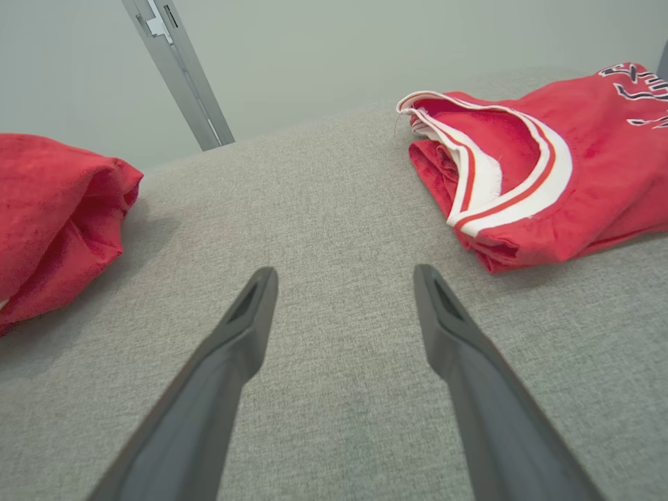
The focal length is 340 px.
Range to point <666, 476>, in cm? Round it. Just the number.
11
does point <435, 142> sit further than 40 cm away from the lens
no
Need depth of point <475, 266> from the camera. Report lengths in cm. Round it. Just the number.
18
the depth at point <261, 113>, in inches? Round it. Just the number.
27
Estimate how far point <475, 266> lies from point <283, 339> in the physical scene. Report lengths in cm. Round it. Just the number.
11
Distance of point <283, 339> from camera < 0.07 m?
no
